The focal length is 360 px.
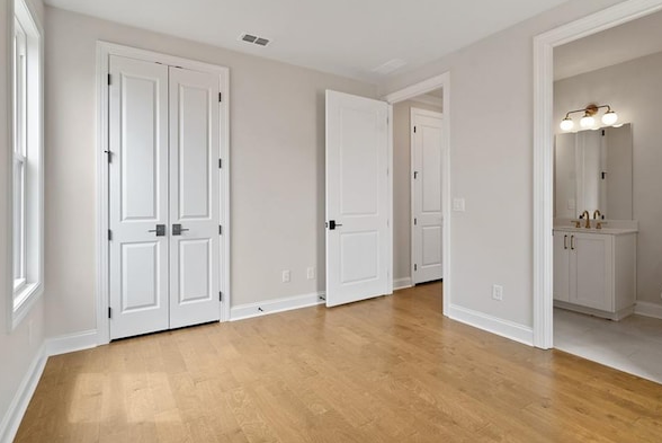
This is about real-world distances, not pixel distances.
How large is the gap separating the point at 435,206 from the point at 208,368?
12.7ft

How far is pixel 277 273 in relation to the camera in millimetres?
3920

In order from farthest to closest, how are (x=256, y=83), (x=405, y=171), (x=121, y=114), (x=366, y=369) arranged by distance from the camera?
(x=405, y=171)
(x=256, y=83)
(x=121, y=114)
(x=366, y=369)

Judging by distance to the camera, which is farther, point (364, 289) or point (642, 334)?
point (364, 289)

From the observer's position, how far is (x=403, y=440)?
1771 millimetres

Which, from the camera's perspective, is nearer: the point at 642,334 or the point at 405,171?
the point at 642,334

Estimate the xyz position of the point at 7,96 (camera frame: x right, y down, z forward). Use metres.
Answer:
(-1.66, -0.64, 1.83)

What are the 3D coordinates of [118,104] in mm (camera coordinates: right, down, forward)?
(-1801, -996, 3024)

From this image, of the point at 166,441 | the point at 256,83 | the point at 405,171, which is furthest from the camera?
the point at 405,171

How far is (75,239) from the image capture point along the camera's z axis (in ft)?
9.50

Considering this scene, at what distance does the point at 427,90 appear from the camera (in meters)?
3.95

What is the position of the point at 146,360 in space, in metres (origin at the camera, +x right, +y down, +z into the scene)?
(-1.38, 1.04, 2.71)

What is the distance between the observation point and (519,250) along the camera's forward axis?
3.06 m

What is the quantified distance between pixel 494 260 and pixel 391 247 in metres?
1.46

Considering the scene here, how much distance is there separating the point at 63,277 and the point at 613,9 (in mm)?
4528

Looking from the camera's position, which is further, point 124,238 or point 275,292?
point 275,292

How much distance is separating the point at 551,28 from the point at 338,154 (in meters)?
2.23

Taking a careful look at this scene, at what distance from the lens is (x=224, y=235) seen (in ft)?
11.6

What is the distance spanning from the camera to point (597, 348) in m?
2.84

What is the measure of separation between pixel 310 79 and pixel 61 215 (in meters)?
2.76

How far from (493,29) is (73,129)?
364 cm

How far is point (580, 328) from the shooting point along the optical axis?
3.31 metres

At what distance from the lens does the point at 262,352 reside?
9.35 feet
